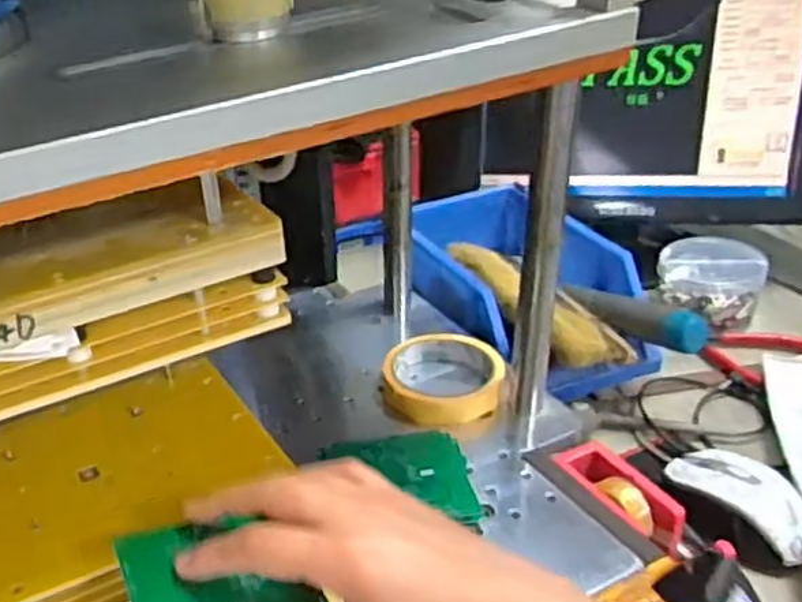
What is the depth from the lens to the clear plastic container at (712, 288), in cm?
84.7
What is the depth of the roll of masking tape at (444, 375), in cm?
64.8
